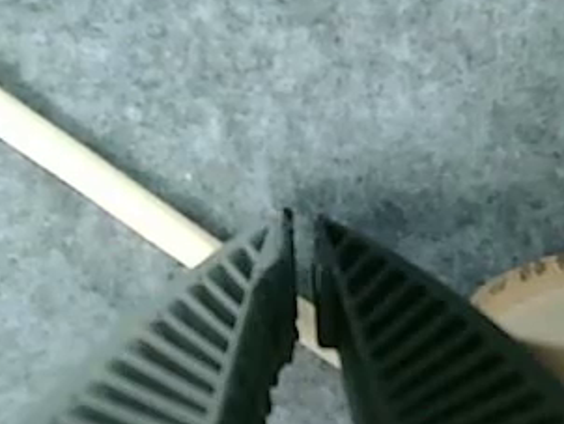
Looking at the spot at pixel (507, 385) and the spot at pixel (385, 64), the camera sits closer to the spot at pixel (507, 385).
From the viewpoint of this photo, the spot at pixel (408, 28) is 11.8 centimetres away.
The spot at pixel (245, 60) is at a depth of 12.1 centimetres.
